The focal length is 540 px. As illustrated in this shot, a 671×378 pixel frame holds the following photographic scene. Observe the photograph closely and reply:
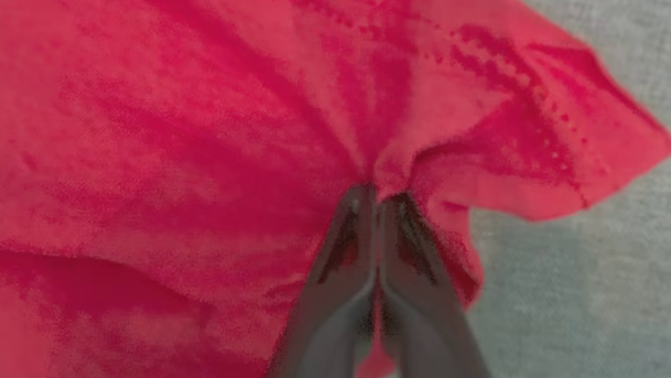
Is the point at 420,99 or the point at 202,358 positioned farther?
the point at 202,358

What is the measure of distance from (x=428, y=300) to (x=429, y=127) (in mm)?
33

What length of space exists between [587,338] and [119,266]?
94mm

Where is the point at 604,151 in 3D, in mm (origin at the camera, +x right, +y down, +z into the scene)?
(48, -7, 95)

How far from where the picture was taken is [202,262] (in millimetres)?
109

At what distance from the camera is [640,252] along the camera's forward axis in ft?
0.327

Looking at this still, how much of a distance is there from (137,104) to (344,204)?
0.044m

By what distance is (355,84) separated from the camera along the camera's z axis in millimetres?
96

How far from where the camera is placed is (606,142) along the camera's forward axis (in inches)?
3.72

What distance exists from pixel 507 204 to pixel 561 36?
0.031 metres

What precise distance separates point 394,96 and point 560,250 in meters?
0.043

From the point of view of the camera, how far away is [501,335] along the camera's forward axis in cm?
10.7

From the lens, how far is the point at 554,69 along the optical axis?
91mm

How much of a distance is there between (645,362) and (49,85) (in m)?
0.127

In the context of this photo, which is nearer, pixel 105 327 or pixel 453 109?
pixel 453 109

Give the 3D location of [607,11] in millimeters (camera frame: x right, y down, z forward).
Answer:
(48, -31, 91)

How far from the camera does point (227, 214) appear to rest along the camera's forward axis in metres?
0.106

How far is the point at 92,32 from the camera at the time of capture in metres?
0.101

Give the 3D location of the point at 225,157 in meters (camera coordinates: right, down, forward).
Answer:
(-0.021, -0.006, 0.104)

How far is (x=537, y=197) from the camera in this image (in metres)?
0.098
